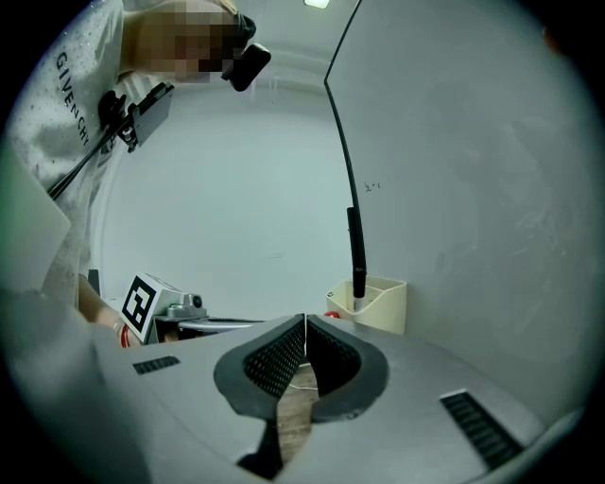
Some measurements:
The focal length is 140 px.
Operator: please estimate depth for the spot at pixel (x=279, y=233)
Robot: Somewhere near 117.4 centimeters.
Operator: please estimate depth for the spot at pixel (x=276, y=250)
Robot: Somewhere near 116.2 centimeters.
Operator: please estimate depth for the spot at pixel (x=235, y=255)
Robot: Somewhere near 107.4 centimeters.
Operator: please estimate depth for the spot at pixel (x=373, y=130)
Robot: Somewhere near 24.4 centimeters.
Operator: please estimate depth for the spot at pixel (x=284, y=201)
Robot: Somewhere near 120.0 centimeters.
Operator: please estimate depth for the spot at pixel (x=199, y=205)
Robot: Somewhere near 101.0 centimeters.
